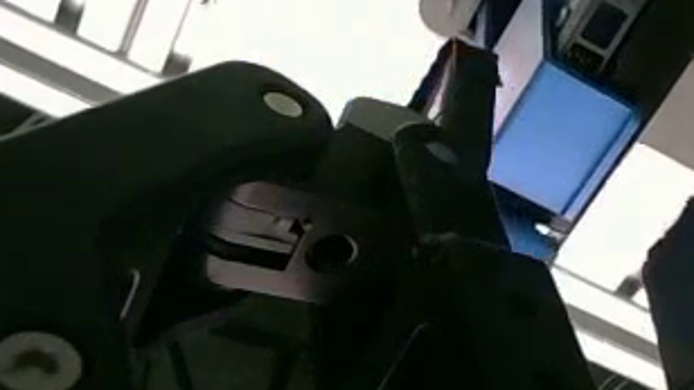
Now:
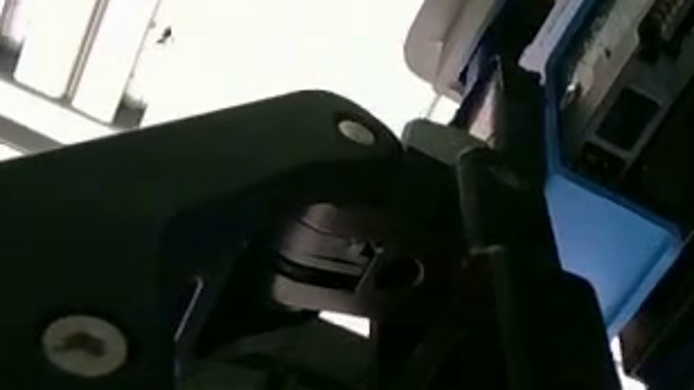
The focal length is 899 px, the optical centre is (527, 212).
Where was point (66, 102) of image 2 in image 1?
[122, 56]
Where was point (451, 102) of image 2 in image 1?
hidden
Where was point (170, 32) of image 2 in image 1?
out of view
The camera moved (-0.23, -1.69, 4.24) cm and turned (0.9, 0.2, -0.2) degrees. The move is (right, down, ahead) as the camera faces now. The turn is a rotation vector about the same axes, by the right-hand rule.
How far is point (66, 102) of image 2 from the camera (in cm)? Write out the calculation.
Match in image 1: (122, 56)
Lens distortion: small
Corrected for the turn = (122, 56) rotated by (-0.9, -0.2, 0.2) degrees = (120, 69)
Disparity in x = 120 - 66 = 54 px
Pixels from centre = 120 - 527 = -407 px
Depth = (focal length × move right - pixels from centre × move ahead) / disparity = (899 × (-0.23) - (-407) × 4.24) / 54 = (-206.77 - (-1725.68)) / 54 = 1518.91 / 54 = 28.1 cm
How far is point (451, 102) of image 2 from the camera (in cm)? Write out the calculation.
Match in image 1: hidden, so can't triangulate
Depth ≈ 28.5 cm
